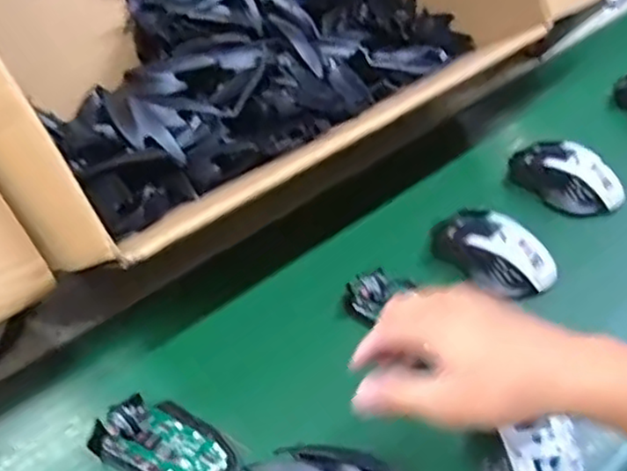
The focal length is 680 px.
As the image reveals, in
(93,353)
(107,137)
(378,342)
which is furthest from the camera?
(107,137)

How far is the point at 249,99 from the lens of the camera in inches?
27.44

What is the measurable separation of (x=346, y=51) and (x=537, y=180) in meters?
0.242

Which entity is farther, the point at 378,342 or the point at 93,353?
the point at 93,353

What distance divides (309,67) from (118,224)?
0.264 meters

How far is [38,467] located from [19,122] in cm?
24.3

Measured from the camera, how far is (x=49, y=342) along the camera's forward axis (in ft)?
1.946

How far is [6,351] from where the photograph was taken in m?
0.584

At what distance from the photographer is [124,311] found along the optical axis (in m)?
0.627

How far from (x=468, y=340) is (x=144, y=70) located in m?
0.441

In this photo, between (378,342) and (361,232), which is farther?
(361,232)

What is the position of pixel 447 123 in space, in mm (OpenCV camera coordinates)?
(162, -127, 839)

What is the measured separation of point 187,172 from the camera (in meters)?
0.647

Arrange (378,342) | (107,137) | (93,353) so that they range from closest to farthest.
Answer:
(378,342) < (93,353) < (107,137)

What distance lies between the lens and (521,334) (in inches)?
15.59

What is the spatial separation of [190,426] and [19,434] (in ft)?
0.438

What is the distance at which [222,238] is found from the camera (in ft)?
2.321

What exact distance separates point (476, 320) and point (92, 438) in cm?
29.2

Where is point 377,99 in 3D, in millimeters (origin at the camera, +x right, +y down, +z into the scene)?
(66, -130, 706)

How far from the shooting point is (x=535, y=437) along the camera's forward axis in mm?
448

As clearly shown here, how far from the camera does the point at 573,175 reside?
668 millimetres

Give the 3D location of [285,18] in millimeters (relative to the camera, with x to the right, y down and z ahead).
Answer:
(-27, -216, 747)
